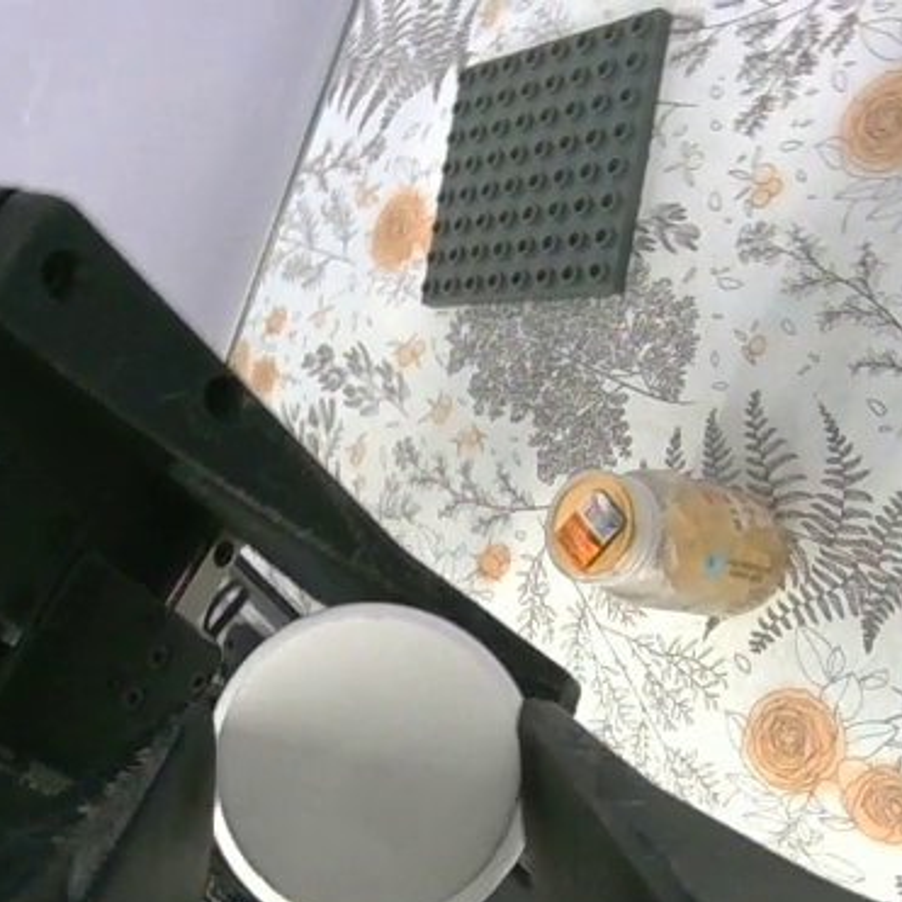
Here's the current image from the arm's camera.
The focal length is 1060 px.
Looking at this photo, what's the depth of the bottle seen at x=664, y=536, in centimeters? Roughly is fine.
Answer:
36 cm.
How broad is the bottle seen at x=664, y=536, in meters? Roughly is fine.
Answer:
0.05 m.
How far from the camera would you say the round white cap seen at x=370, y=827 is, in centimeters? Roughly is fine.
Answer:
13 cm.
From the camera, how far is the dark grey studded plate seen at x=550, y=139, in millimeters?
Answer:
509 mm.
